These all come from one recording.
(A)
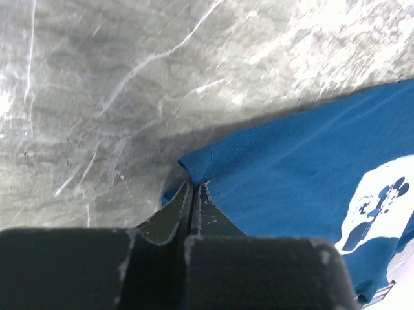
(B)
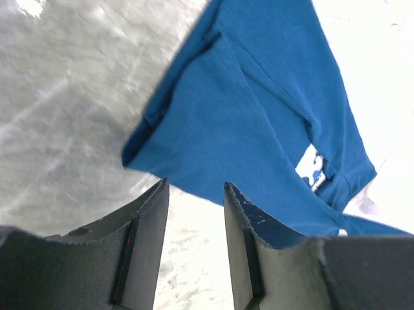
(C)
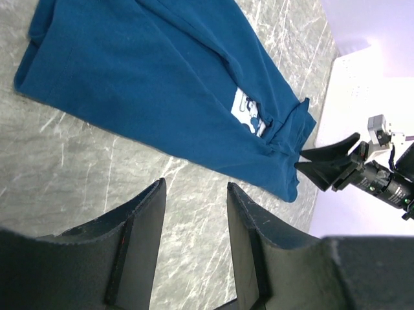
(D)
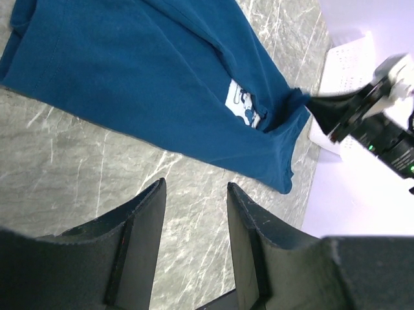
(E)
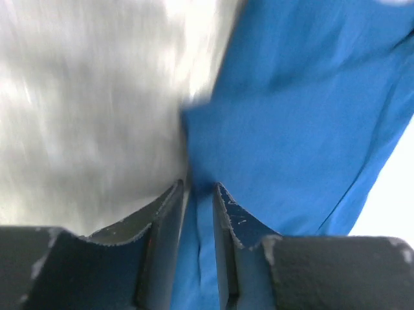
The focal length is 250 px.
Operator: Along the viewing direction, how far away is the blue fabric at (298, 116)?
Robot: approximately 17.8 centimeters
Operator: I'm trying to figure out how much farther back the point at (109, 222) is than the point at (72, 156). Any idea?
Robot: approximately 2.5 centimeters
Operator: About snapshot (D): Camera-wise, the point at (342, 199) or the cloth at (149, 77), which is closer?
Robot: the cloth at (149, 77)
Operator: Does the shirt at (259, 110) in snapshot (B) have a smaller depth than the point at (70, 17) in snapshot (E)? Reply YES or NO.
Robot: NO
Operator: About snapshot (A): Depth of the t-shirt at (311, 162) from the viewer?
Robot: approximately 25.0 centimeters
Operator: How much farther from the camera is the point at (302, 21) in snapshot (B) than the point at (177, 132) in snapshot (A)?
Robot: 8.2 centimeters
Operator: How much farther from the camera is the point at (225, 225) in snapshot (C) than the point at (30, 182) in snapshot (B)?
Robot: 28.0 centimeters
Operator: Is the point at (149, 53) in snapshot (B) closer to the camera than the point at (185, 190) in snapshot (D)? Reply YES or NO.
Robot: YES
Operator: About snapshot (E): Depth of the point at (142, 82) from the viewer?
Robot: approximately 11.4 centimeters
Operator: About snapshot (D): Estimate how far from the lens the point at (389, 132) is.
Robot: approximately 37.0 centimeters
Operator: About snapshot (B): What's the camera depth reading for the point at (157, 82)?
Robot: approximately 19.2 centimeters
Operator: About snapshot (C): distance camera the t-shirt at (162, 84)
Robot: approximately 28.2 centimeters
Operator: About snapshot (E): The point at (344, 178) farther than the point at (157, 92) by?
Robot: approximately 11.8 centimeters
